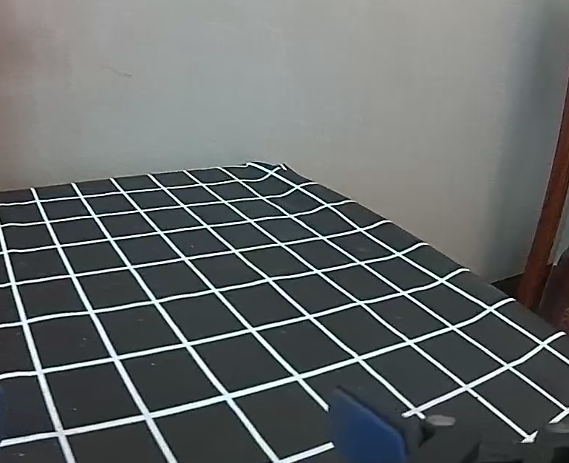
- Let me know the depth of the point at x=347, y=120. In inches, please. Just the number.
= 26.4
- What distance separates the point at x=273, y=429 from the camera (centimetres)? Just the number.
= 22.7
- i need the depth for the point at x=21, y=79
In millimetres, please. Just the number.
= 443
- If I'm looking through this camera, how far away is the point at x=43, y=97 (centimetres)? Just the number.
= 46.0
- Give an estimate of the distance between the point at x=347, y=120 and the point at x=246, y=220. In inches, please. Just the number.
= 11.1
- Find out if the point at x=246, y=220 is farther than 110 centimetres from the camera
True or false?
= False.
